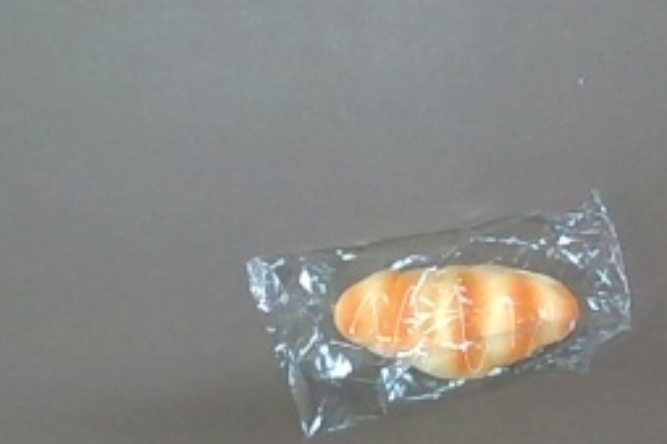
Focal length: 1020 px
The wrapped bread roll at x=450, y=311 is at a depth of 56cm.
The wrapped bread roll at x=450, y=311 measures 6cm across.
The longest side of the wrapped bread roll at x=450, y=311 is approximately 14cm.
